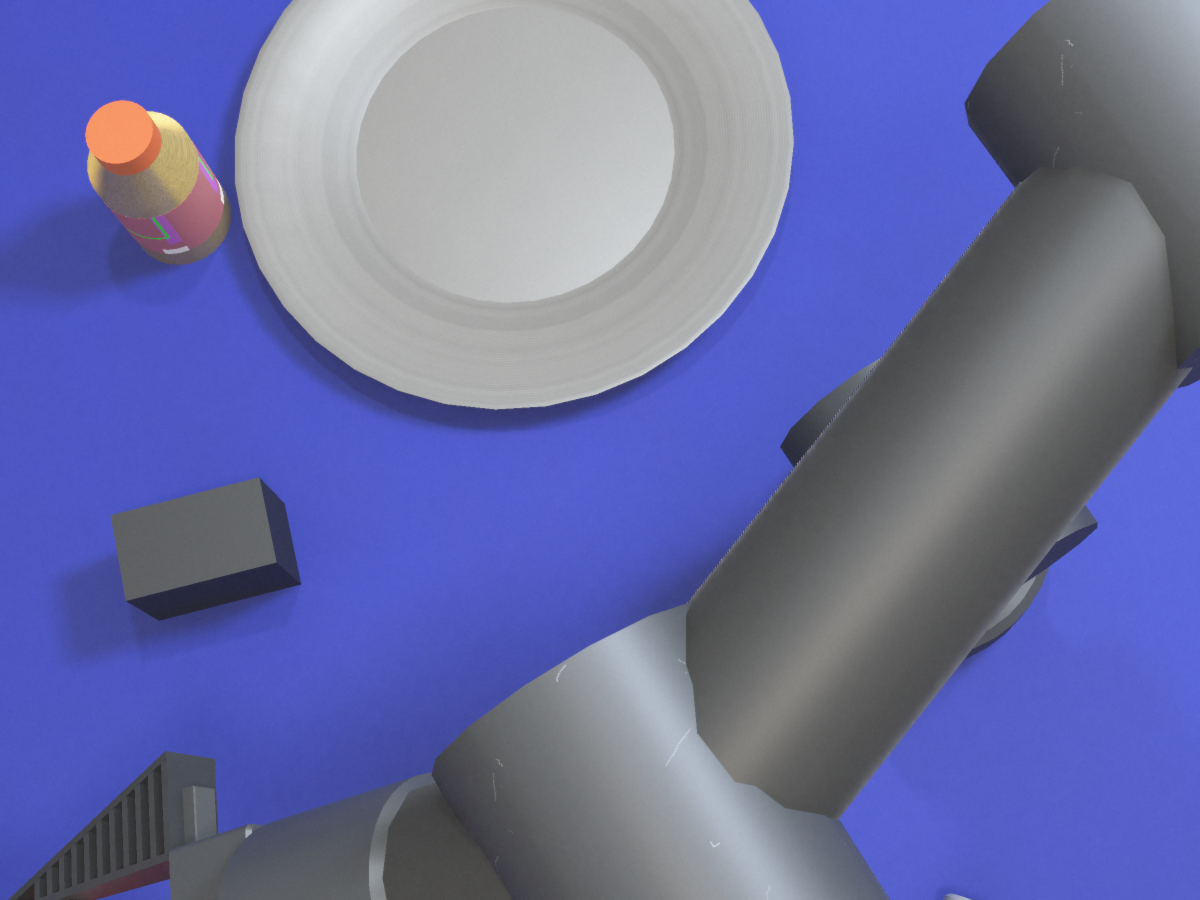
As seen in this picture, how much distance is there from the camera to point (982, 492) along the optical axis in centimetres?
48.7

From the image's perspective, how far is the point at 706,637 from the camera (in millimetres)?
496

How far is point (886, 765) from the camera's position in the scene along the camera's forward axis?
0.841 m

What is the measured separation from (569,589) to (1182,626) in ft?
0.899

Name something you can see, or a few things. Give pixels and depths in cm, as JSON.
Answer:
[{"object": "bottle", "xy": [156, 183], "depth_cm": 85.3}, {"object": "plate", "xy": [512, 184], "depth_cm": 92.1}]

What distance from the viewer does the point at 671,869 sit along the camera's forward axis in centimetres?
47.2

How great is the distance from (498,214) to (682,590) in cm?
20.3

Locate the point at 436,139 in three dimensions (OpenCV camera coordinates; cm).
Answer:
(-8.0, -15.1, 93.0)

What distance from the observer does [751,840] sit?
477 mm

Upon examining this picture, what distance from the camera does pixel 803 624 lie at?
48.6 cm

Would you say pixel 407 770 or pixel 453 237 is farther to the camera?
pixel 453 237

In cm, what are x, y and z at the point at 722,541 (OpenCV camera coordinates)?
(5.6, 4.2, 87.2)

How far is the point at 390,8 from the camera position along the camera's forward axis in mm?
943

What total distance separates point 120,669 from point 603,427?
248 mm

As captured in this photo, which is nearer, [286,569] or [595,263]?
[286,569]

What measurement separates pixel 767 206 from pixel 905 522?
430 millimetres

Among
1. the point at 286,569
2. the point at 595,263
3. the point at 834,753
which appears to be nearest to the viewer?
the point at 834,753

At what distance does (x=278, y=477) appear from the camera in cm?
89.4
